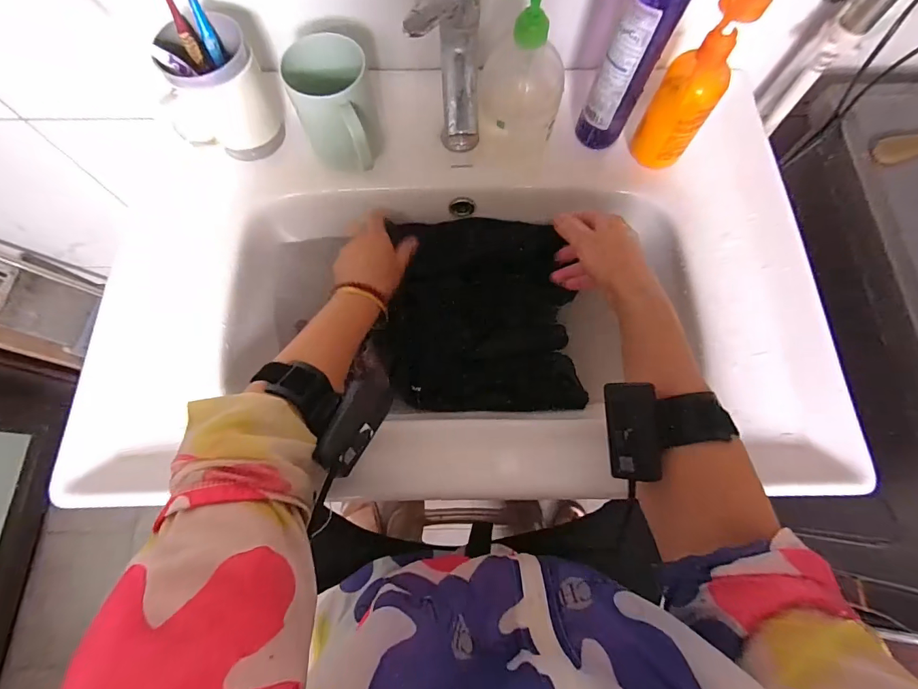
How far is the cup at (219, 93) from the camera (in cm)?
43.0
